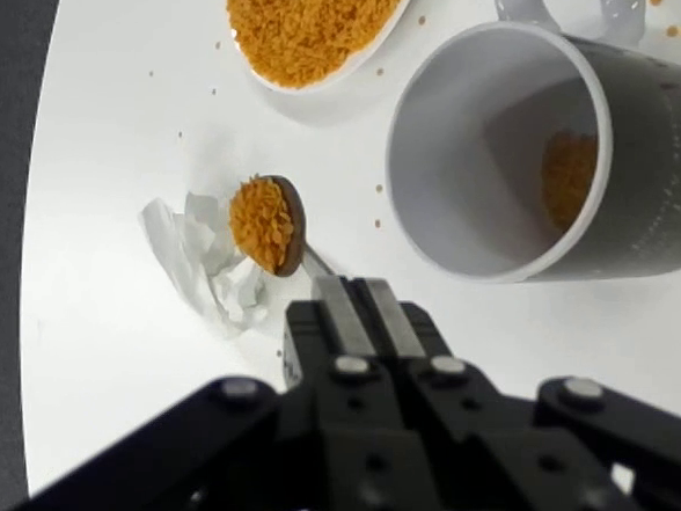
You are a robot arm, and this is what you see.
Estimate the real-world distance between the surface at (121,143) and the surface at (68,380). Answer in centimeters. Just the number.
25.6
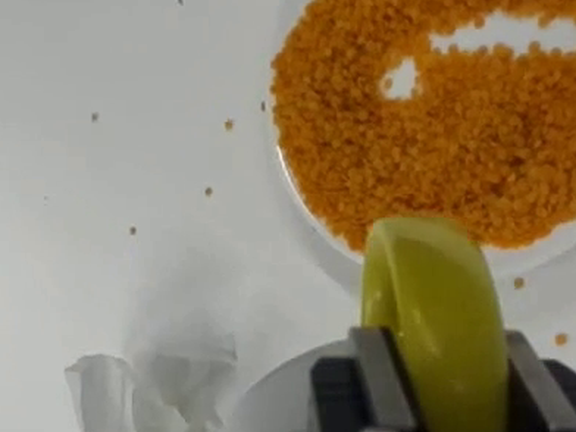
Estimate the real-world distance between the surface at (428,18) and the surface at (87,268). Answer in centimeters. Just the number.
23.1
